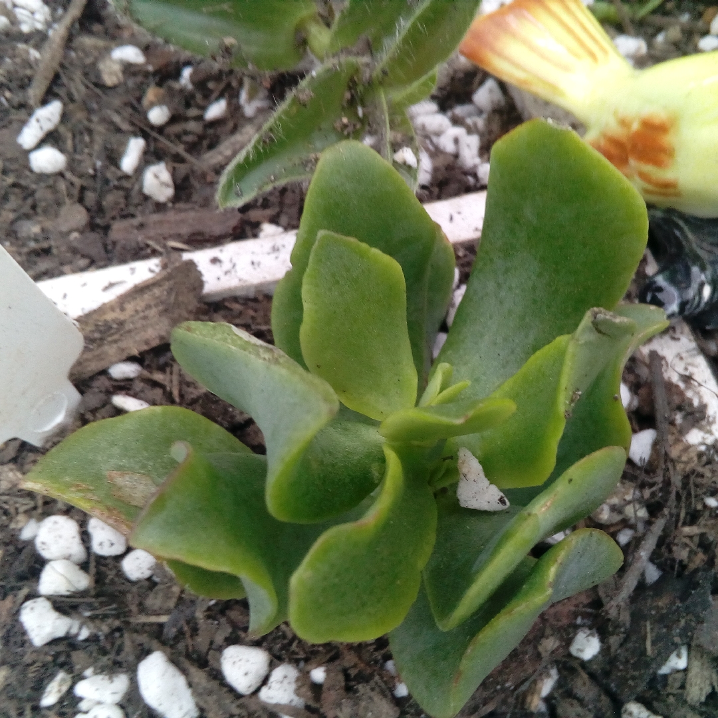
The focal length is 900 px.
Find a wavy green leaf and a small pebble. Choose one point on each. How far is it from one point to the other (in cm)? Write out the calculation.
Wavy green leaf: pixel (124, 460), depth ≈ 11.4 cm
Small pebble: pixel (104, 688), depth ≈ 12.6 cm
Offset across the image ≈ 3.4 cm
Depth offset = 12.6 - 11.4 = 1.2 cm
Distance = √(offset across the image² + depth offset²) = √(3.4² + 1.2²) = 3.6 cm
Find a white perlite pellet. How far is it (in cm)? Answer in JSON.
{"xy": [477, 486], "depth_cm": 11.0}
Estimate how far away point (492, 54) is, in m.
0.148
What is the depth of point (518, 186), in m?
0.111
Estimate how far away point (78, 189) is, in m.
0.154
